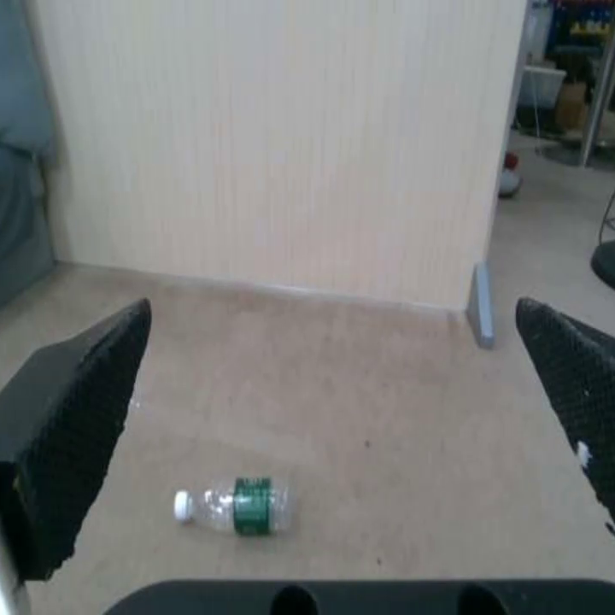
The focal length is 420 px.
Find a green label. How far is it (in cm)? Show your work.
Position in the image: (251, 494)
Edges: (233, 506), (269, 506)
Size in pixels = 269 - 233 = 36 px
True size ≈ 5.4 cm
Distance from the camera = focal length · true size / size in pixels = 420 · 5.4 / 36 = 63.0 cm
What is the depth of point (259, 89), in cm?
100.9
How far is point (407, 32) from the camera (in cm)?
89.9
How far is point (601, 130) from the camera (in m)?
2.898
